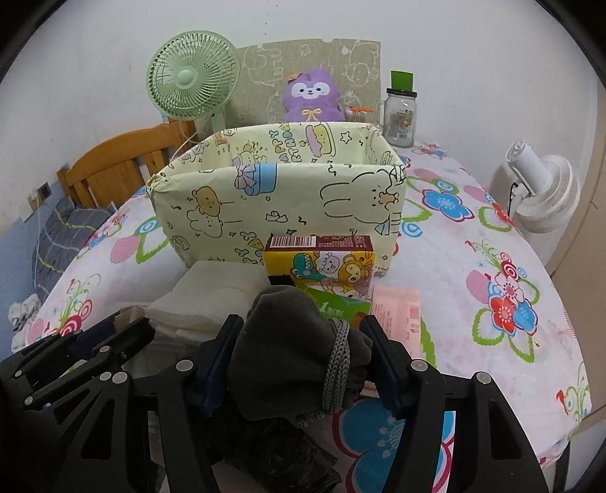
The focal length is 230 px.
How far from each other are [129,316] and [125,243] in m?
0.20

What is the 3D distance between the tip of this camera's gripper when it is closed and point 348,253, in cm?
5.3

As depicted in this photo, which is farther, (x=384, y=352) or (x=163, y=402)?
(x=384, y=352)

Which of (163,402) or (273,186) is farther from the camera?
(273,186)

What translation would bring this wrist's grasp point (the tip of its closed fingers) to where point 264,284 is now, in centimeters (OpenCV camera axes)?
(-2.8, -1.9, 3.9)

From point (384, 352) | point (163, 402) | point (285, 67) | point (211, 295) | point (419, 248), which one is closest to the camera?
point (163, 402)

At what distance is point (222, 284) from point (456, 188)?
0.38 metres

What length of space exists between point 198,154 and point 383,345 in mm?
242

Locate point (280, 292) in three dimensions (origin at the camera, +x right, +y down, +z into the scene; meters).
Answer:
(-0.008, 0.012, 0.083)

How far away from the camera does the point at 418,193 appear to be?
0.979 ft

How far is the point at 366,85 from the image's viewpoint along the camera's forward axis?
47.9 cm

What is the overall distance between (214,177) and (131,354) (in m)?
0.13

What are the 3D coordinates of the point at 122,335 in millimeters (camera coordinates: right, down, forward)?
(-111, 46, 107)

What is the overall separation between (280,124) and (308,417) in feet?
0.92

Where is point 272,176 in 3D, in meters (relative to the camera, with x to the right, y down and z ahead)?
(-0.018, -0.051, 0.137)

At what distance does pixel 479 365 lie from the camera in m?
0.12

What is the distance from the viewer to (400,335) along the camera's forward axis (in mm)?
142

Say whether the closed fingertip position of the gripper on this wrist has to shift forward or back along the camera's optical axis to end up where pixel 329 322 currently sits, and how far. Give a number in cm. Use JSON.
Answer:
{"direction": "back", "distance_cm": 4.2}

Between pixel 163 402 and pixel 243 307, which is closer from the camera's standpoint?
pixel 163 402

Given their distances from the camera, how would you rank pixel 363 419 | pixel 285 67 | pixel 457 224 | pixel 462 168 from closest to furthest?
pixel 363 419 < pixel 457 224 < pixel 462 168 < pixel 285 67

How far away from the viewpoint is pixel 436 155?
1.418 feet

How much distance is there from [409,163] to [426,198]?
5.63 inches

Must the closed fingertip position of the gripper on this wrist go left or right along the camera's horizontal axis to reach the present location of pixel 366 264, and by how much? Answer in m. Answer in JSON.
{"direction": "right", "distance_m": 0.041}

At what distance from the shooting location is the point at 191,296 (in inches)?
5.57

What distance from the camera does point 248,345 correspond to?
0.08 meters

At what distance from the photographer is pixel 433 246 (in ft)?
0.71

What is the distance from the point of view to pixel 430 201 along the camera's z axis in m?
0.28
